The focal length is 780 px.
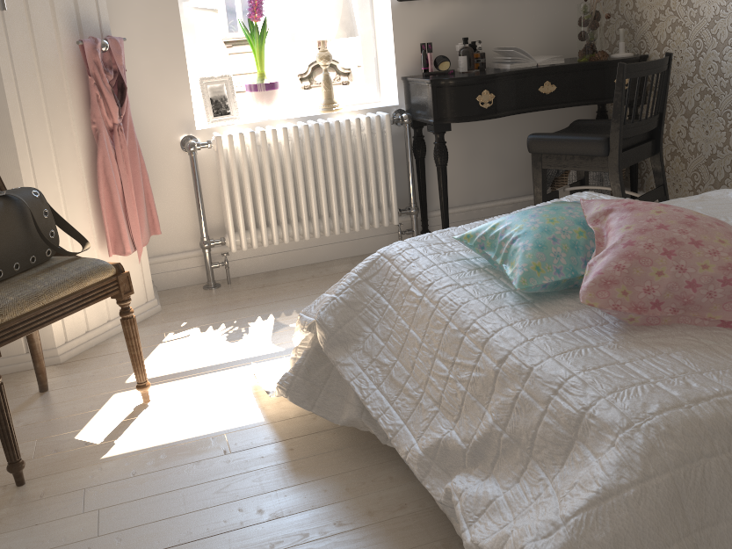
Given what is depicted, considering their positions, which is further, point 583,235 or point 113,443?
point 113,443

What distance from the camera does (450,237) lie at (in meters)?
2.05

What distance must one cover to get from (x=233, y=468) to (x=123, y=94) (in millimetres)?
1588

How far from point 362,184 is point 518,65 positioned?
89 centimetres

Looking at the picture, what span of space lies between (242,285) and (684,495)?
2623 mm

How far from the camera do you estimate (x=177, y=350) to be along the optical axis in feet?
9.21

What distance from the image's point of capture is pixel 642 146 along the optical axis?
307cm

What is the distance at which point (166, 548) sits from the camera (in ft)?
5.72

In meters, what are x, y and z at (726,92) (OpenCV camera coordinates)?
(1.48, -0.75, 3.15)

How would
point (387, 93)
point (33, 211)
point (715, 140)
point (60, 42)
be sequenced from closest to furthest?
point (33, 211) < point (60, 42) < point (715, 140) < point (387, 93)

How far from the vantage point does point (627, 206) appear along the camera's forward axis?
154 cm

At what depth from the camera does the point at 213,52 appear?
3.54m

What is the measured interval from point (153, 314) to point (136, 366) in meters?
0.83

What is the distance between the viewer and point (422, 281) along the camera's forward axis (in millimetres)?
1803

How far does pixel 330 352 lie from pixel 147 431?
656 millimetres

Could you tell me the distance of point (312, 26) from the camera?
334cm

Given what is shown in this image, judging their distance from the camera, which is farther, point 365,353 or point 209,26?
point 209,26

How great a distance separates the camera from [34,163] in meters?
2.64

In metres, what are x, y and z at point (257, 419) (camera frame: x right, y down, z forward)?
(-0.31, 0.42, 2.27)

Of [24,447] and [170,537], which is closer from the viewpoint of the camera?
[170,537]

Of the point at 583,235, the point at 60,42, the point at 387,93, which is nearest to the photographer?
the point at 583,235

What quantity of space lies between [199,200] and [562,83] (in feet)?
5.57

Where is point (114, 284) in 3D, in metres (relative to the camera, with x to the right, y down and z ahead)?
(-0.74, 0.03, 2.29)
